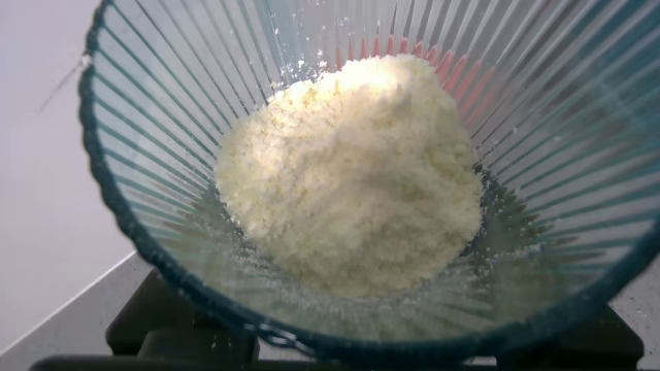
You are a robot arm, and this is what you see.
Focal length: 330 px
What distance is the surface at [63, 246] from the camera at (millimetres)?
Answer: 523
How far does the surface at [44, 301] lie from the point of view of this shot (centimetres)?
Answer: 59.8
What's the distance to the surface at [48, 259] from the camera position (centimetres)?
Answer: 53.0
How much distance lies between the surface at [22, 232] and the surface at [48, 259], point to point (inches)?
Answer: 2.4
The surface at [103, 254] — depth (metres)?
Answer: 0.555
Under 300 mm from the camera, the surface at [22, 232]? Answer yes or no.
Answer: No
